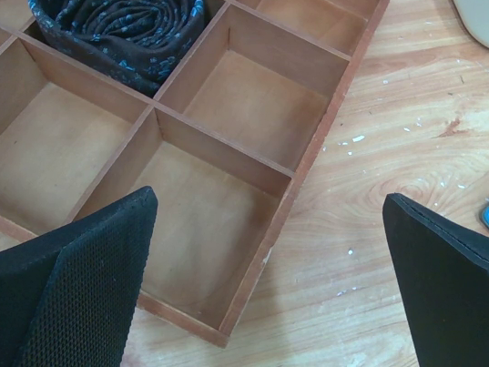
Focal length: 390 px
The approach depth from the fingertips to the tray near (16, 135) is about 2.9 inches.
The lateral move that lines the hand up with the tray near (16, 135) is 6.1 inches to the left.
